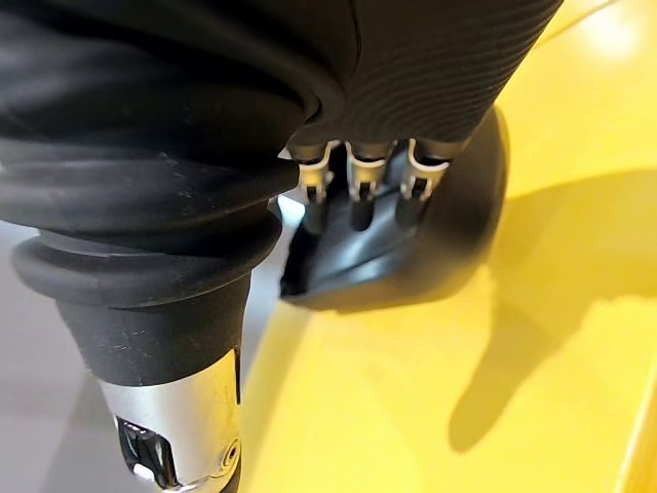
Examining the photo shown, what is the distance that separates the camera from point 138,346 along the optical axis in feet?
0.213

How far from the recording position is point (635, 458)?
0.292ft

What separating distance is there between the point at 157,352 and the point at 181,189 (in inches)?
1.51

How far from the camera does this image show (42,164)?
45 millimetres

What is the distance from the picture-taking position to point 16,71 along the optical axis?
1.41 inches

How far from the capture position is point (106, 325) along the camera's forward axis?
6.1cm

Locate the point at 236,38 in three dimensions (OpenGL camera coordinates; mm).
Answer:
(-12, 31, -44)

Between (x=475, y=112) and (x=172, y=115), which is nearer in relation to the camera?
(x=172, y=115)

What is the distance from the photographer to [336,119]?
0.263 feet

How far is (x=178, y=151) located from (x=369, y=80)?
0.042 metres

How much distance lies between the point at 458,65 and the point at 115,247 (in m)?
0.075

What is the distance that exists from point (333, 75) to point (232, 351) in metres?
0.069

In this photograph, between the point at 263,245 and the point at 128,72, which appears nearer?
the point at 128,72

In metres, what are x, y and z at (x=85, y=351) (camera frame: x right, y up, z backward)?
(-0.051, -0.020, -0.067)

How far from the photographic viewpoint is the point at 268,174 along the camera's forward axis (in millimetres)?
61

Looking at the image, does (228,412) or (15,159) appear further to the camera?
(228,412)

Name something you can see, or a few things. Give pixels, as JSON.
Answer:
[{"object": "housing", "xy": [452, 236]}]

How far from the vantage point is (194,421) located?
0.081 metres
